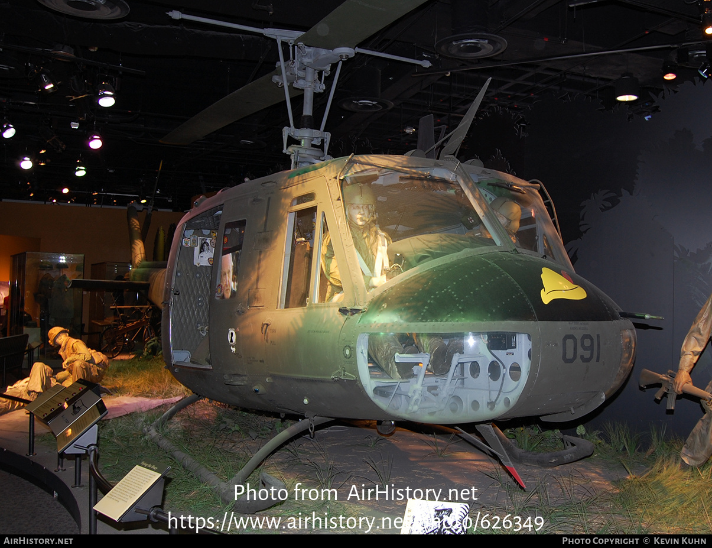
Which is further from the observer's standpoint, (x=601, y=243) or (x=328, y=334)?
(x=601, y=243)

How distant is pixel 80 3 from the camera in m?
5.13

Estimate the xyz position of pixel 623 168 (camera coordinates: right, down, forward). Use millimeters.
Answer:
(2614, -1033, 5961)

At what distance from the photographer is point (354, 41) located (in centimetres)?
477

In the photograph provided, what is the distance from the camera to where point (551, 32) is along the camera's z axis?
818cm

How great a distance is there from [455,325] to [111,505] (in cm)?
196

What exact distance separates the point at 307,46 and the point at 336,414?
309 centimetres

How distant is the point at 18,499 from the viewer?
5188 mm

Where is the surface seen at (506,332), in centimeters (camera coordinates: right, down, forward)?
(83, 32, 338)

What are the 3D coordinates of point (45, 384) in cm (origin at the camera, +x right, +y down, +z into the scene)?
(-396, 141, 778)

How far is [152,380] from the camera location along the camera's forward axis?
9766mm

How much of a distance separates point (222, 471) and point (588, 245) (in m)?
4.14

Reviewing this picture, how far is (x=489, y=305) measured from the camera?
11.0 feet

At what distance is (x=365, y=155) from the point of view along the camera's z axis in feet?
13.6

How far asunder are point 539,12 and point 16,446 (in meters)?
7.68

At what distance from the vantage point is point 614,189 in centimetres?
603

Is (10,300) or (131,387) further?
(10,300)

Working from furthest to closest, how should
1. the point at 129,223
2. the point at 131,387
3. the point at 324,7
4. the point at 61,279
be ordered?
the point at 61,279 → the point at 129,223 → the point at 131,387 → the point at 324,7

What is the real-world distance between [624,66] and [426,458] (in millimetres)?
7191

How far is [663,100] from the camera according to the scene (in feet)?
18.5

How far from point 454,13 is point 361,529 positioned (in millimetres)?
5346

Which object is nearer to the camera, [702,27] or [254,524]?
[254,524]

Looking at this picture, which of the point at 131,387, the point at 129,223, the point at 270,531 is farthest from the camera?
the point at 129,223
